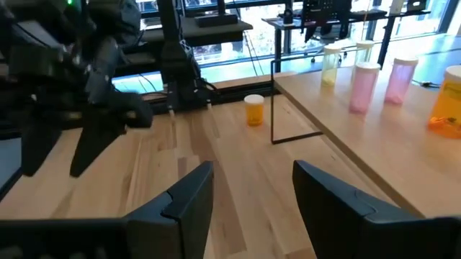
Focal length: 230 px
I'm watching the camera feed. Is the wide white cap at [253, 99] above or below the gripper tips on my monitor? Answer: Above.
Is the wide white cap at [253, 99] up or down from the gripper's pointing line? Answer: Down.
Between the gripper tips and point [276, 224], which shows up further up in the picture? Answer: The gripper tips.
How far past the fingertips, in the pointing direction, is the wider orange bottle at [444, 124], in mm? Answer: Roughly 140 mm.
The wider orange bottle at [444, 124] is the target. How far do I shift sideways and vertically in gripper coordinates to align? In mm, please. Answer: 214 mm right, then 27 mm down.
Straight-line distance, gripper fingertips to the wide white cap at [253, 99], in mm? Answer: Roughly 445 mm.
